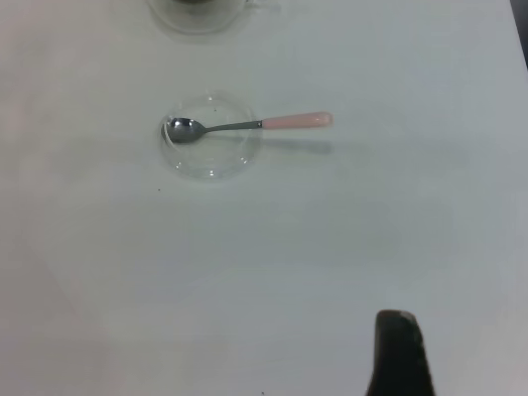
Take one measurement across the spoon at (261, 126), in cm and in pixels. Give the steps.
Physical size ≈ 14.4 cm
Endpoints: (162, 131), (330, 124)
Size in pixels = √((330 - 162)² + (131 - 124)²) = 168 px
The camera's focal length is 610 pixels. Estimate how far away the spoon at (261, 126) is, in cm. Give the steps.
Depth = focal length × physical size / size in pixels = 610 × 14.4 / 168 = 52.3 cm
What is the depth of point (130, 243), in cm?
48.2
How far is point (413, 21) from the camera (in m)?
0.602
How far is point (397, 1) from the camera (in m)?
0.614
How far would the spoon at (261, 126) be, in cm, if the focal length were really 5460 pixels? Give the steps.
Depth = focal length × physical size / size in pixels = 5460 × 14.4 / 168 = 468.0 cm
